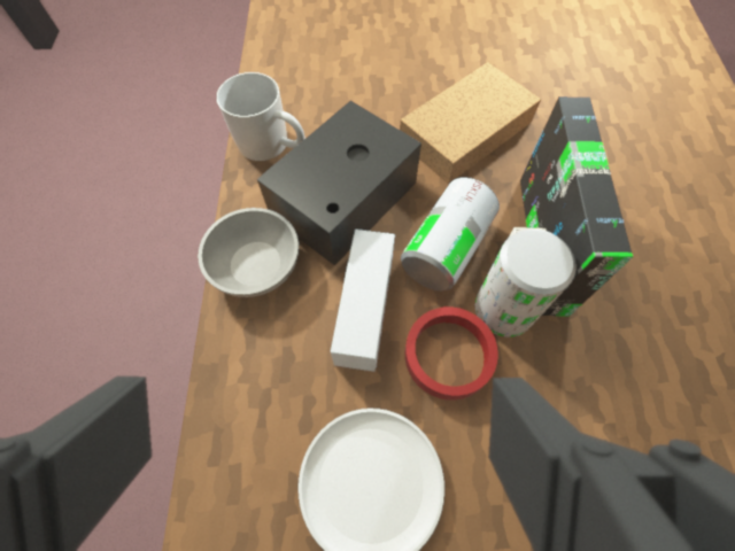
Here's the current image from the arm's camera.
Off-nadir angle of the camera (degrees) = 27
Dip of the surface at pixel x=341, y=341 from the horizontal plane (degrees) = 0
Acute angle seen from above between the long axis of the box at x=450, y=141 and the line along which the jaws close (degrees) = 41
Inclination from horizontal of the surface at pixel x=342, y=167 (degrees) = 0
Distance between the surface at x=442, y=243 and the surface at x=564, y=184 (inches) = 5
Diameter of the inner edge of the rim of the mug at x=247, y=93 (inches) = 3
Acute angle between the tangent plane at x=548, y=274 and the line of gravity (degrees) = 90
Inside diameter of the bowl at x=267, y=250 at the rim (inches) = 4
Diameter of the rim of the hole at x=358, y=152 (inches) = 1
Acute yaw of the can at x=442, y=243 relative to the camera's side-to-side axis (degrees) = 58
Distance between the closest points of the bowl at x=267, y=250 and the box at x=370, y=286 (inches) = 2
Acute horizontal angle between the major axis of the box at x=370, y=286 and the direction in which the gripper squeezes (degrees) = 81
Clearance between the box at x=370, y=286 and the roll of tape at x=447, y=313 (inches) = 1
